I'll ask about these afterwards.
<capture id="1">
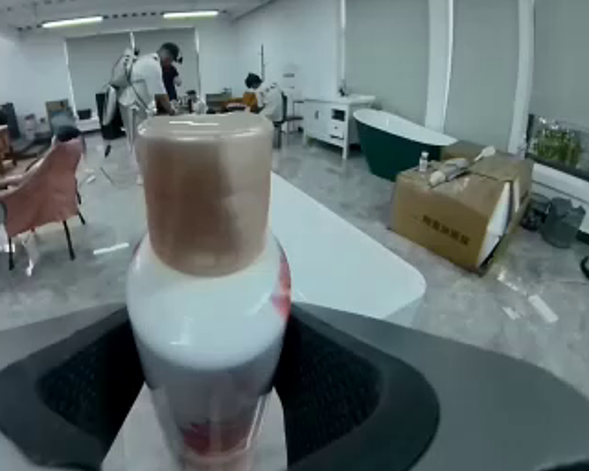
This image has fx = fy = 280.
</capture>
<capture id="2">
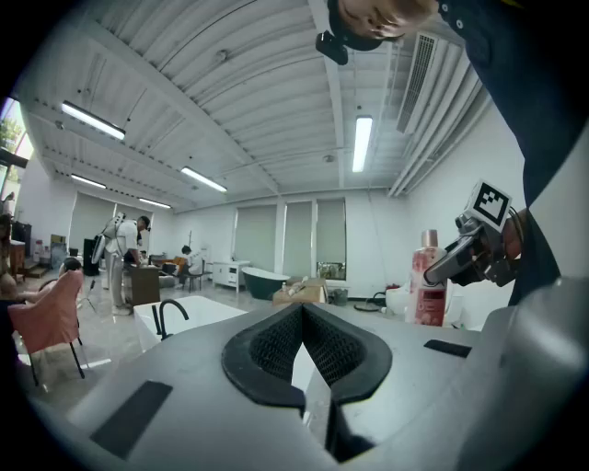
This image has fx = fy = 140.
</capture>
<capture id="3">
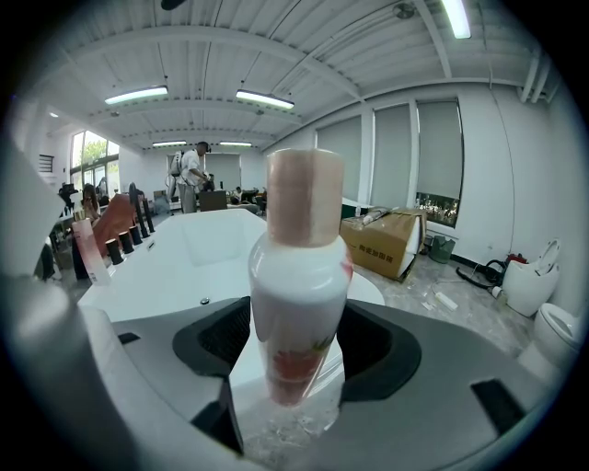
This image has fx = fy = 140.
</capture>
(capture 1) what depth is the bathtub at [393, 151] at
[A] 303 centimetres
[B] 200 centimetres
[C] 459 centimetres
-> A
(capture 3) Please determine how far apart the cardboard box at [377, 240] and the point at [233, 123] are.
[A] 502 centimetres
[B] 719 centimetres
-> A
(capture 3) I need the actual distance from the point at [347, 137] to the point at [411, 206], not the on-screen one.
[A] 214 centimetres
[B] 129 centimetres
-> A
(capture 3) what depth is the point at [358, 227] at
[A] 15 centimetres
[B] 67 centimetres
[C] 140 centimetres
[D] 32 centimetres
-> C
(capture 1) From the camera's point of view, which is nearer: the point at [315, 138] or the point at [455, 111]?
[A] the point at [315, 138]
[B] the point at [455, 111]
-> B
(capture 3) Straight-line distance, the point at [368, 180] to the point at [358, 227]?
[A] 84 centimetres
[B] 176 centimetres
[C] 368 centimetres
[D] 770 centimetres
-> B
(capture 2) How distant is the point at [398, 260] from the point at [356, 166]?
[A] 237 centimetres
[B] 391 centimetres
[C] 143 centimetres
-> A
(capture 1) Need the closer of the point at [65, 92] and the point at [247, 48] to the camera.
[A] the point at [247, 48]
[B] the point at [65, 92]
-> B
